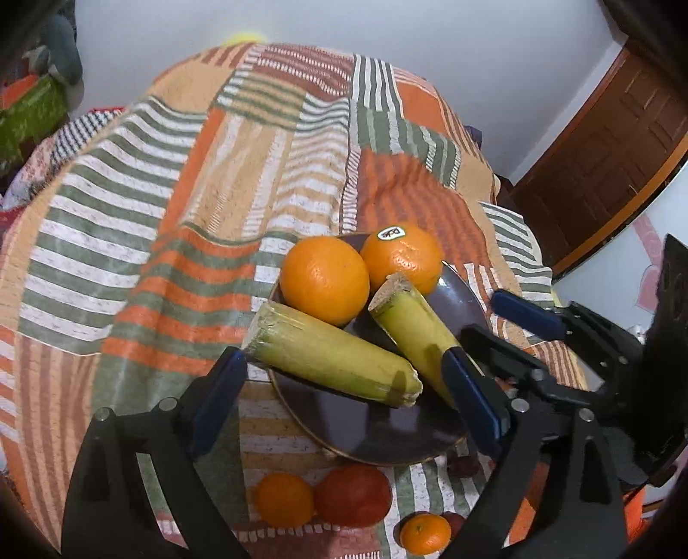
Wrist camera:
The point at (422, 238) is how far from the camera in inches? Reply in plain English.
The camera depth at the point at (422, 238) is 7.8 inches.
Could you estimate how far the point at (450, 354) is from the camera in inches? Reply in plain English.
The distance between the camera and the point at (450, 354) comes out to 3.8 inches.
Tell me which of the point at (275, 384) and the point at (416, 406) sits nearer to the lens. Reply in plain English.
Between the point at (275, 384) and the point at (416, 406), the lens is nearest to the point at (275, 384).
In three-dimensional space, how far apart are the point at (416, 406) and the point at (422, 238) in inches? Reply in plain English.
Straight-line distance, the point at (416, 406) to the point at (422, 238): 5.1 inches.
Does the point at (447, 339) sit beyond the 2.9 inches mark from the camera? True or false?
True.
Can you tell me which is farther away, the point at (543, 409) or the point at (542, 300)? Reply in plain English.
Of the point at (543, 409) and the point at (542, 300), the more remote from the camera is the point at (542, 300).
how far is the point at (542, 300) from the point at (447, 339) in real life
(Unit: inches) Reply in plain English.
The vector from the point at (447, 339) to the point at (542, 300) has a length of 10.6 inches.
